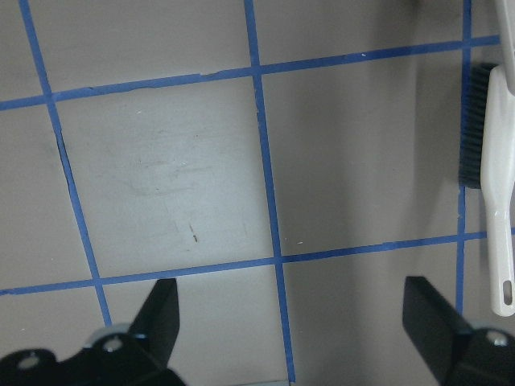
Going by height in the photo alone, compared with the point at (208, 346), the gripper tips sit higher.
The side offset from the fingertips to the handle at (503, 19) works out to 0.210 metres to the right.
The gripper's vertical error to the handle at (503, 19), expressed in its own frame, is 0.158 metres up.
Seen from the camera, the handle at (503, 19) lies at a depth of 0.354 metres.
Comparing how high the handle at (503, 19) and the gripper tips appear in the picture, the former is higher.
